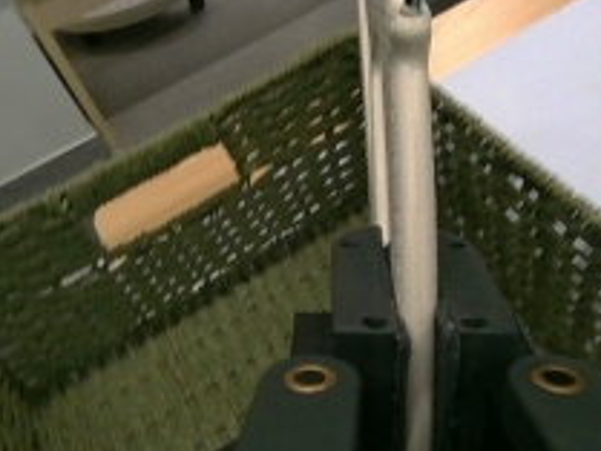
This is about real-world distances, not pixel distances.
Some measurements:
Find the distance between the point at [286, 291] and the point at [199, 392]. 0.076 m
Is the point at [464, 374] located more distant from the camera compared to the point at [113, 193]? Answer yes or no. No
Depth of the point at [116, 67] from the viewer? 1.797 m
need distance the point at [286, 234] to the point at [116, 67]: 1.555 m
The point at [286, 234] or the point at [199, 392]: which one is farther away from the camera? The point at [286, 234]
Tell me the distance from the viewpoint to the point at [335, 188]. 0.393 m
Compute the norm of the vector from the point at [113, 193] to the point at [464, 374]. 0.262 m
